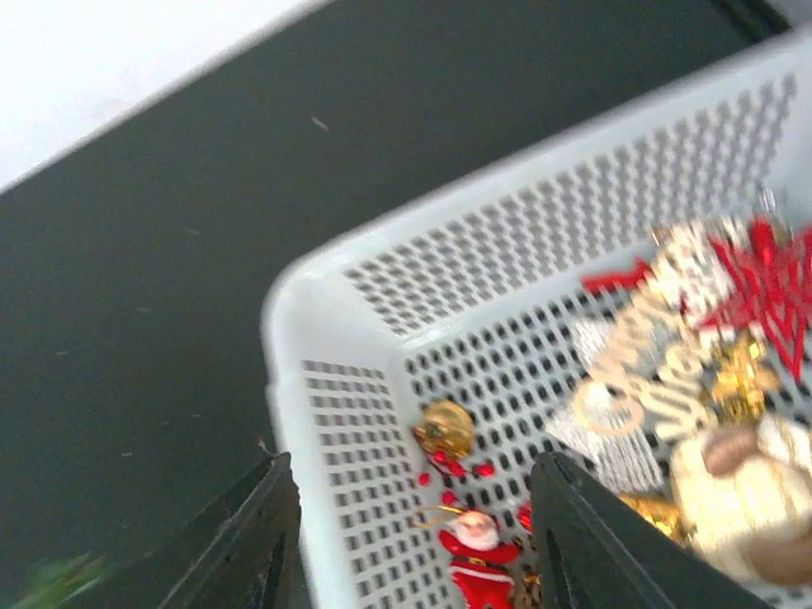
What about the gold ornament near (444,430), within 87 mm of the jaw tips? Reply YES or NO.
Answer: NO
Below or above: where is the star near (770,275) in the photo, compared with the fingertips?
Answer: above
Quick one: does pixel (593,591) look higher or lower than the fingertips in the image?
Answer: lower
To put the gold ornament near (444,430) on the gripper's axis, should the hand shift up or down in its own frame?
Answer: down
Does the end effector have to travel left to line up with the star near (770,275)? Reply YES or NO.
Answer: NO
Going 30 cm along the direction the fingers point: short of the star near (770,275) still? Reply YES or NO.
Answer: NO
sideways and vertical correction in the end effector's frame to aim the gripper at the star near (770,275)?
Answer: right by 207 mm / down by 37 mm
